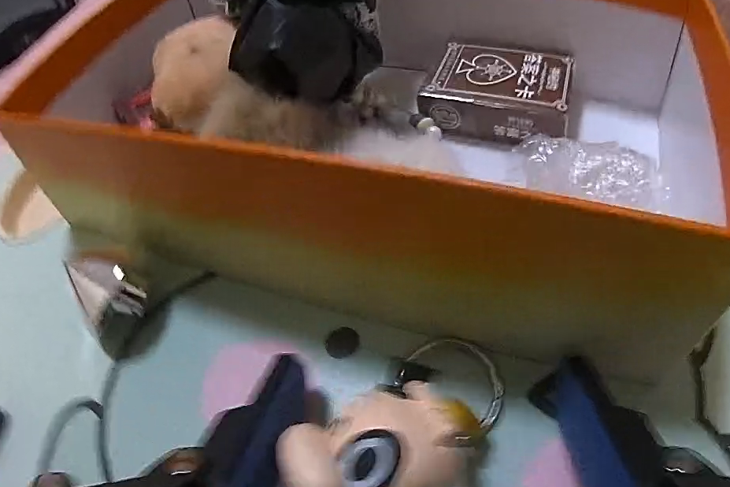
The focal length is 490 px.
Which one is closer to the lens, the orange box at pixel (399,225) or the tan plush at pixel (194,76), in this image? orange box
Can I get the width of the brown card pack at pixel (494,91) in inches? 2.1
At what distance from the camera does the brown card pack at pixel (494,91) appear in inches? 6.5
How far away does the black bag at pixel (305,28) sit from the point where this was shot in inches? 4.8
